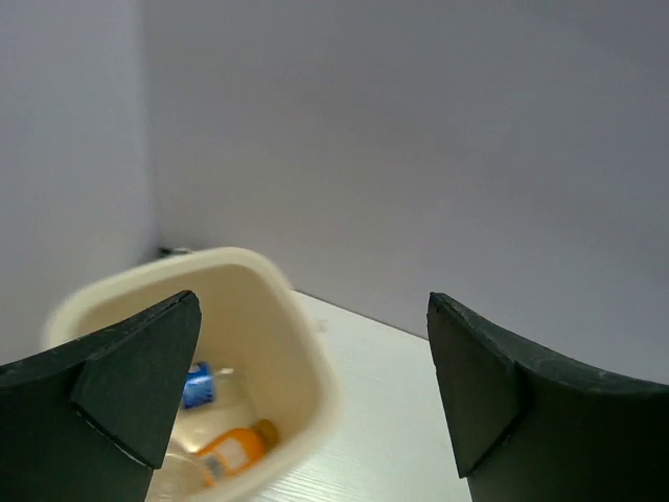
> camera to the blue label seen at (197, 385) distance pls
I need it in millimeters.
522
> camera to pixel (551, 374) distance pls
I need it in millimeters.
73
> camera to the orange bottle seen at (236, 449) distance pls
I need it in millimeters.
476
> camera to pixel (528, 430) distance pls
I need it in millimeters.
73
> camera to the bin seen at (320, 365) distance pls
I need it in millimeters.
355
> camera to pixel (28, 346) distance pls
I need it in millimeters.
430
